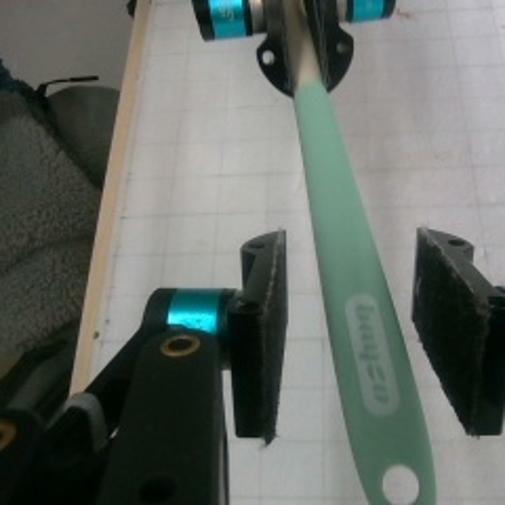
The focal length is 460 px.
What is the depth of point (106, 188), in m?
0.23
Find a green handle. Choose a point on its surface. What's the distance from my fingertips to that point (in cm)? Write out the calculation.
Where the fingertips would meet: pixel (341, 277), depth ≈ 11.2 cm
Green handle: pixel (375, 373), depth ≈ 8.9 cm
Ahead = object depth - fingertip depth = 8.9 - 11.2 = -2.3 cm
Right of the fingertips ≈ 0.5 cm
Down from the fingertips ≈ 1.7 cm
Total distance = √(ahead² + right² + down²) = √((-2.3)² + 0.5² + 1.7²) = 2.9 cm
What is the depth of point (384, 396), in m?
0.09
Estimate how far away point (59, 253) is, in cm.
23.8
